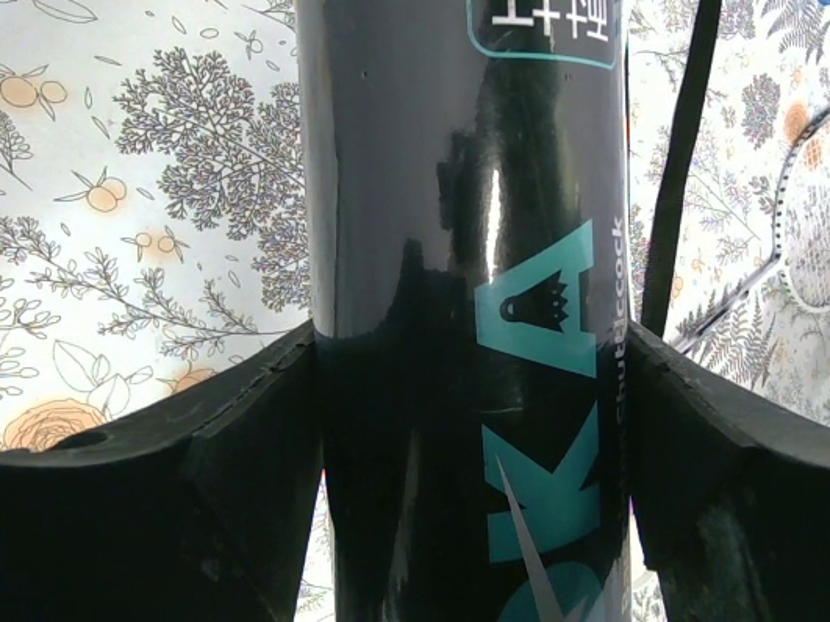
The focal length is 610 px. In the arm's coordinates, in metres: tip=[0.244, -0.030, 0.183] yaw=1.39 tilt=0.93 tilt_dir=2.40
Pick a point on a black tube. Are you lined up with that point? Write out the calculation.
Black tube: at (468, 160)
Spot straight below the gripper: (267, 256)
Offset right in the picture ≈ -0.029 m (measured parallel to the ground, though from here the point appears right of the landing spot)
Offset up in the picture ≈ 0.040 m
Picture right, in the arm's axes = (cos(yaw), sin(yaw)) = (cos(1.39), sin(1.39)) = (0.180, 0.984)
Picture up, in the arm's axes = (-sin(yaw), cos(yaw)) = (-0.984, 0.180)
Move = offset right · picture right + offset up · picture up = -0.029 · (0.180, 0.984) + 0.040 · (-0.984, 0.180) = (-0.045, -0.021) m
Target = tip + move = (0.244, -0.030) + (-0.045, -0.021) = (0.199, -0.051) m
Length of the move = √((-0.045)² + (-0.021)²) = 0.050 m
Lined up (within 0.02 m)? 0.050 ≥ 0.02, so no
